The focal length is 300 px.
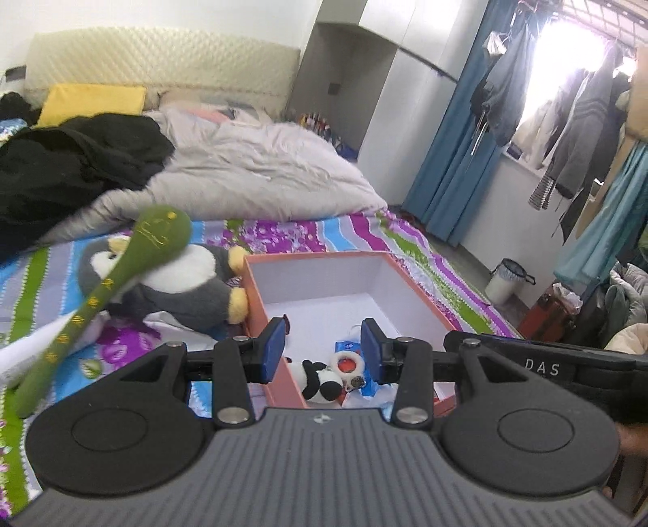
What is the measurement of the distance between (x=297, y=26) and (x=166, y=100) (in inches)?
40.13

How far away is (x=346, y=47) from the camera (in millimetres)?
1861

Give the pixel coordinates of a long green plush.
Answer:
(161, 231)

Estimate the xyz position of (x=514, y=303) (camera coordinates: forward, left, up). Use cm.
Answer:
(194.5, -143.5, -35.1)

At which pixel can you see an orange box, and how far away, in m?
[253,283], 0.452 m

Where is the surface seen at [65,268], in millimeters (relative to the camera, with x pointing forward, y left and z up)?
(452, 524, -25)

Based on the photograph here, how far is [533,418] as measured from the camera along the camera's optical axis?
0.048m

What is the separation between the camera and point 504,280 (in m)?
1.872

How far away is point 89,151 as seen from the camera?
20.77 inches

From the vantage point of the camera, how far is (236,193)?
2.385 ft

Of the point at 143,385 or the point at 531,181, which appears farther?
the point at 531,181

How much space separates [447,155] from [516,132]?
3.033ft

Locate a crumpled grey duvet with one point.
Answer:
(259, 174)

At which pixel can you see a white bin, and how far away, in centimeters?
(506,279), 186.4 centimeters

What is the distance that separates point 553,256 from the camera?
68.82 inches

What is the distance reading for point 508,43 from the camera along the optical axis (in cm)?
134.0

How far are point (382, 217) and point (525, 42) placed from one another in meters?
1.247

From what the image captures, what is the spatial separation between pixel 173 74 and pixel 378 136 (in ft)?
4.704

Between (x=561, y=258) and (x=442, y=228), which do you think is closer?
(x=561, y=258)

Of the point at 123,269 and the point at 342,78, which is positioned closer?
the point at 123,269

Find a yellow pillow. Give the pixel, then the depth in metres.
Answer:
(93, 103), 1.134 metres

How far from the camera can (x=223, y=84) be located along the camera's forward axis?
5.396 ft

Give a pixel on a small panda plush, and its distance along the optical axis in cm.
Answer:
(319, 379), 41.6 cm
